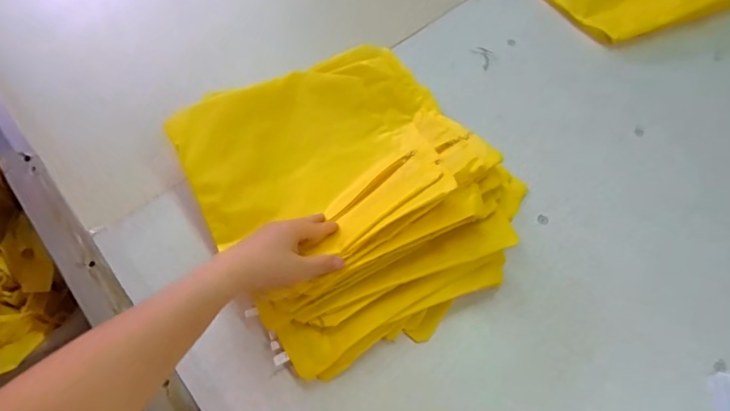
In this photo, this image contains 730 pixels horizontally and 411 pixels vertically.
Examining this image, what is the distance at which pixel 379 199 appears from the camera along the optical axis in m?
0.519

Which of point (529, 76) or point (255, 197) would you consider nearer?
point (255, 197)

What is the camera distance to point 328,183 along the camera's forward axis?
599 mm

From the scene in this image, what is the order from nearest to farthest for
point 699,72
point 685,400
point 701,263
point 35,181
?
1. point 685,400
2. point 701,263
3. point 35,181
4. point 699,72

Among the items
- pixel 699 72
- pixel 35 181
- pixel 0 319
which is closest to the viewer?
pixel 35 181

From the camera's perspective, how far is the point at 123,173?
0.711 meters

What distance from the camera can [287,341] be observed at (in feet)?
1.652

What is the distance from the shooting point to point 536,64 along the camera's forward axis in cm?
70.6

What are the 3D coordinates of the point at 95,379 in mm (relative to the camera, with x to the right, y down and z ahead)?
(-183, 119, 313)

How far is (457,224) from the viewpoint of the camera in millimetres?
500

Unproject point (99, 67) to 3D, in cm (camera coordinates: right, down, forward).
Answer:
(-44.2, -22.9, 76.6)

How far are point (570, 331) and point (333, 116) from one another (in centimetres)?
39.5

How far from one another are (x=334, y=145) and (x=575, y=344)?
14.86 inches

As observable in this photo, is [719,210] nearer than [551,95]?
Yes

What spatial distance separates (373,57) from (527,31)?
0.266m

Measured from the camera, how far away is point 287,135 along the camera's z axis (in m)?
0.608

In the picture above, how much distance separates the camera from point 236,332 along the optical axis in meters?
0.506

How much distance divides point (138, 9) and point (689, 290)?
0.939m

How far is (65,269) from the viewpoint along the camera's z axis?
576mm

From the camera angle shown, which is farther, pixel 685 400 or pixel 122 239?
pixel 122 239

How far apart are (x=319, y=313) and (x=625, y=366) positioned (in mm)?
344

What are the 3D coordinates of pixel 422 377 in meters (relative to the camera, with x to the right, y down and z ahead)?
(0.063, 0.189, 0.507)

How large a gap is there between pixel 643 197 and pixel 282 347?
0.494 m
